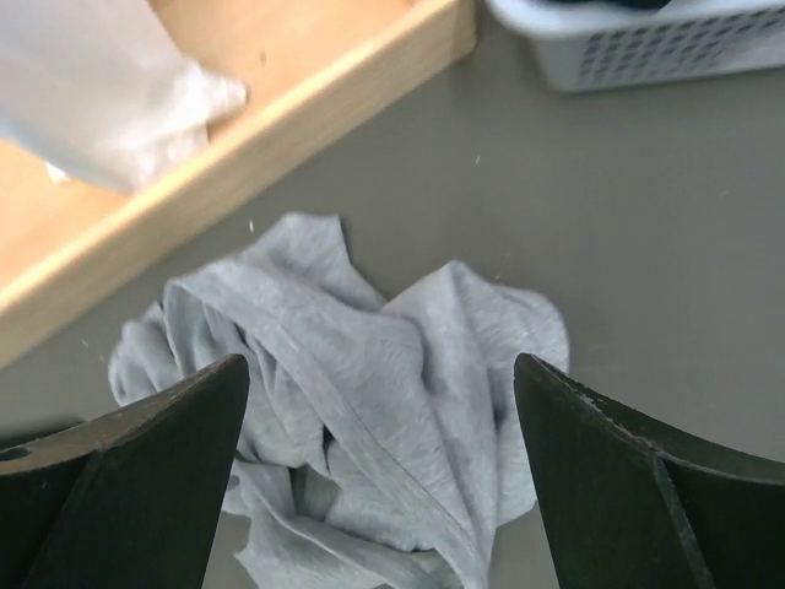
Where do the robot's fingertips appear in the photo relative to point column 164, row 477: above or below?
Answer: above
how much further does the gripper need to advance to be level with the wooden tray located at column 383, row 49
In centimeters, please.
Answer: 23.5 cm
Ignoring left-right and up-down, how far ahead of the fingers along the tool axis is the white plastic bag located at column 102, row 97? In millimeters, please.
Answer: 216 mm
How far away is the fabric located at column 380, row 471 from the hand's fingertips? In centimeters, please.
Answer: 9.3 cm
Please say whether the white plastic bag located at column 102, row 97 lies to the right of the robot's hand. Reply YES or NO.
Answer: NO
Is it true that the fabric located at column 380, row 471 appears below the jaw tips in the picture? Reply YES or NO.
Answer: YES
